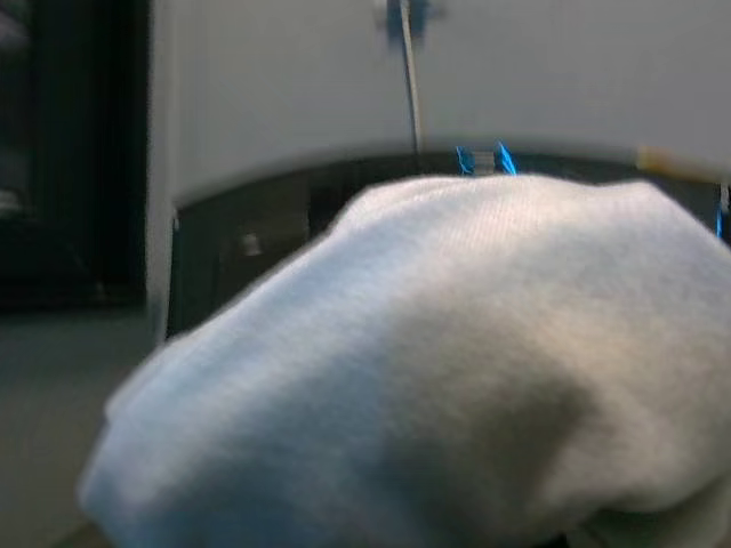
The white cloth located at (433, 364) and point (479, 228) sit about 20 millimeters from each other.
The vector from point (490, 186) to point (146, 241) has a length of 570 millimeters.
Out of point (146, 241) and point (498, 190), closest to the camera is point (498, 190).
